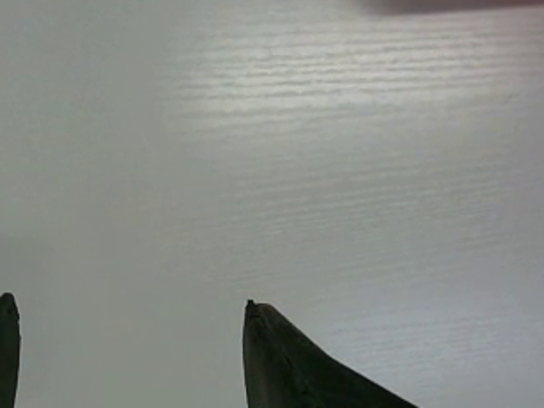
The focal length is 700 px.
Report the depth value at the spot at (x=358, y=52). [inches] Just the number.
13.2
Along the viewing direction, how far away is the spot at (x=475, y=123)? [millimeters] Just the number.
357
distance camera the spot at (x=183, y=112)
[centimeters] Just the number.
31.4
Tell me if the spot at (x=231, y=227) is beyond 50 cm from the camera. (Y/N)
N.
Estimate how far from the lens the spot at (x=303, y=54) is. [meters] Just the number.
0.327
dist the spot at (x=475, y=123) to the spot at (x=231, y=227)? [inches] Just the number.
5.2
